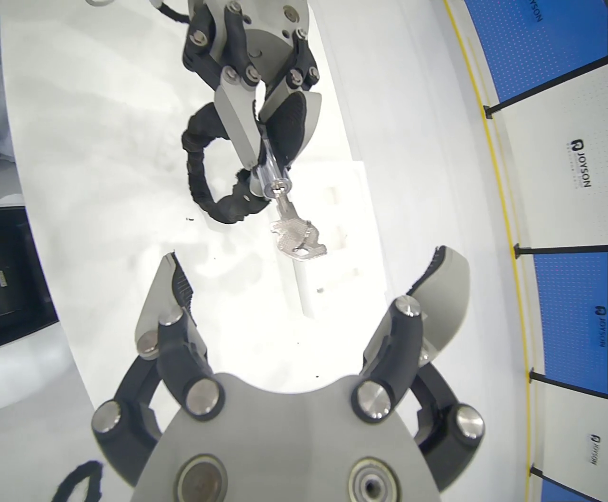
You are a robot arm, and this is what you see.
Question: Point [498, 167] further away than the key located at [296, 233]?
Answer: yes

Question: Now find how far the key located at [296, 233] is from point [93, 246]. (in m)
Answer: Roughly 0.361 meters in a straight line.

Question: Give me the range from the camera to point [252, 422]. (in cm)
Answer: It's roughly 5.4 centimeters from the lens.

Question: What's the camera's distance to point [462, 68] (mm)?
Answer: I'd say 2012 millimeters.

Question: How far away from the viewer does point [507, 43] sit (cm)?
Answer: About 185.6 centimeters.

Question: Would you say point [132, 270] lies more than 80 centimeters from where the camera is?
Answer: no

